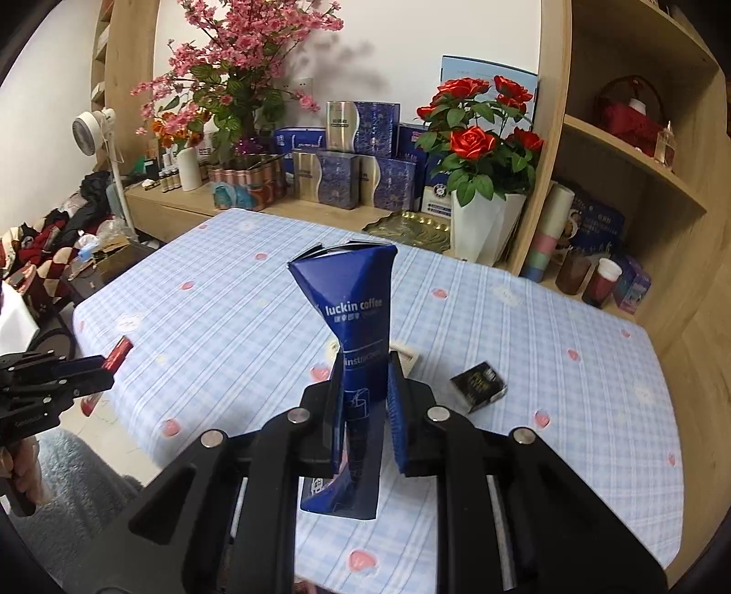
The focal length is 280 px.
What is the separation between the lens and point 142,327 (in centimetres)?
35.9

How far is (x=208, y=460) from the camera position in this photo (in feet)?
0.173

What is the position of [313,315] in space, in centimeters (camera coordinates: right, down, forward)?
(-8.0, 3.5, 41.7)

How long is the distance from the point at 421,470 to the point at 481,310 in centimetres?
42.8

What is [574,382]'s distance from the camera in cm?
32.8

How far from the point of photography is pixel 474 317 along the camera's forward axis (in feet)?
1.426

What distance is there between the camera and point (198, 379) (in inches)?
12.05

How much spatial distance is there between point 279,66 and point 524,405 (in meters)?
1.137

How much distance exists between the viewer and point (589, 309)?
1.541 feet

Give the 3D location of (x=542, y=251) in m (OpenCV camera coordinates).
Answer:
(0.379, -0.090, 0.514)

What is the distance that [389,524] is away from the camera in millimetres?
198

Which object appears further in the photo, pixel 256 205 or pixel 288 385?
pixel 256 205

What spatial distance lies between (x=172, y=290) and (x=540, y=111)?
877mm

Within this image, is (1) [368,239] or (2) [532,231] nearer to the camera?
(2) [532,231]

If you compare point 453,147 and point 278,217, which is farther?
point 278,217

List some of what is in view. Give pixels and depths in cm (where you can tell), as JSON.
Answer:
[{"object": "small black packet", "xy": [479, 386], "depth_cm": 31.3}, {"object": "blue coffee box", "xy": [354, 329], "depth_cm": 9.2}, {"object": "white fan", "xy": [94, 130]}]

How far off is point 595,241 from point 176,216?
1.510 m

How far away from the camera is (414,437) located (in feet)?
0.226
